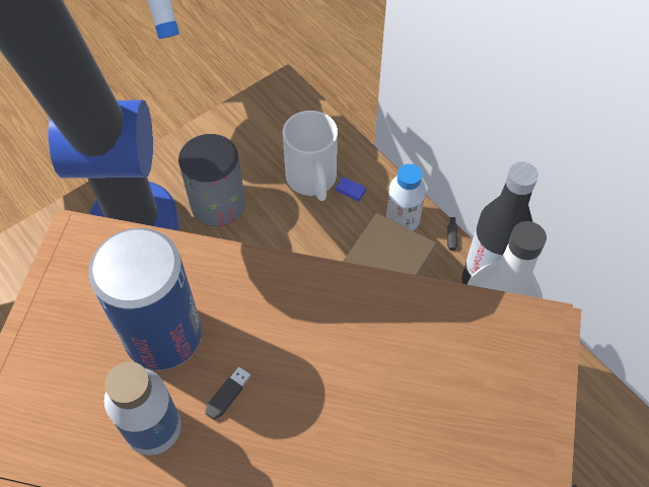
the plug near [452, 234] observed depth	104.6 centimeters.
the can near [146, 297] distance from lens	55.8 centimeters.
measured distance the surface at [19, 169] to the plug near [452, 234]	139.4 centimeters.
